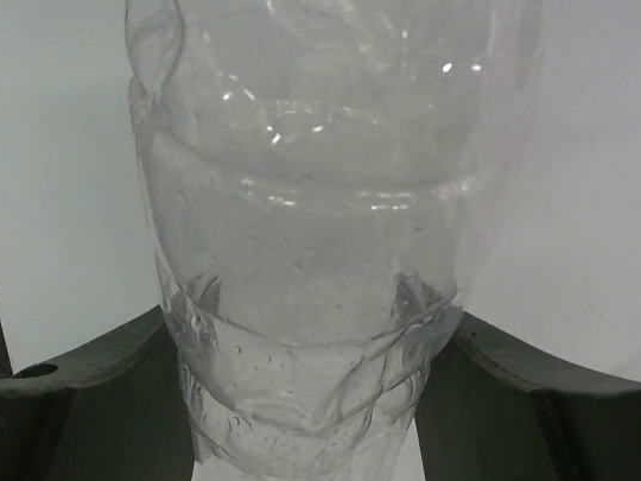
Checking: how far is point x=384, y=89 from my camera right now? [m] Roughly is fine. about 0.28 m
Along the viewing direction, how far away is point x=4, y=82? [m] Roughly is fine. about 0.17 m
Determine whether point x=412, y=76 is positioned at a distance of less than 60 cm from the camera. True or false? true
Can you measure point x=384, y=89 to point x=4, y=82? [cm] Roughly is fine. about 20 cm
